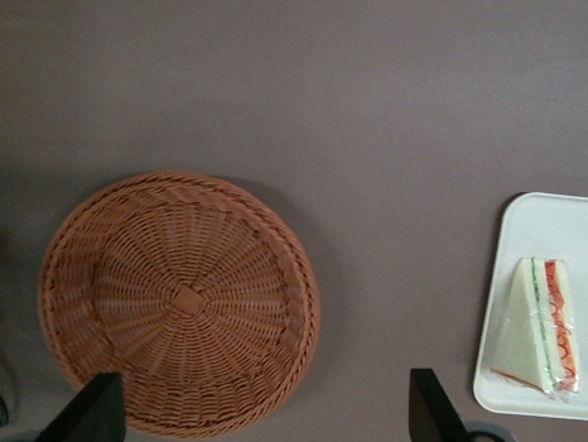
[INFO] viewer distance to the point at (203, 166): 54 cm.
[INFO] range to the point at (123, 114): 53 cm.
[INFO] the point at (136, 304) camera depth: 56 cm.
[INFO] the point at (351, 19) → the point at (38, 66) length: 33 cm.
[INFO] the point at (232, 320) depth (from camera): 56 cm.
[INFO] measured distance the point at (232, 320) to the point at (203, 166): 17 cm.
